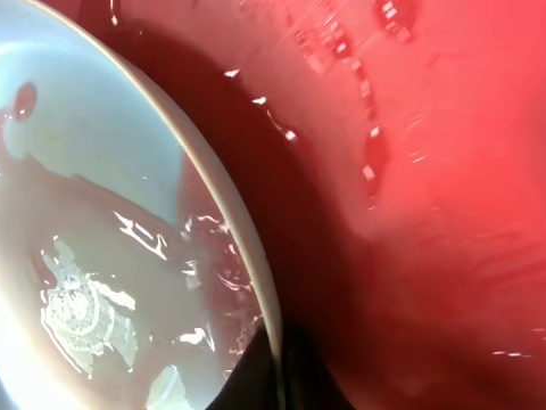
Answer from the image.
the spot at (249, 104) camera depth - 0.081 metres
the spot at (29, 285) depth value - 0.137 metres
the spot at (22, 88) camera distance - 0.112 metres
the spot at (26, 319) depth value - 0.142 metres
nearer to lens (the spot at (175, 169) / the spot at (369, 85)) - the spot at (369, 85)
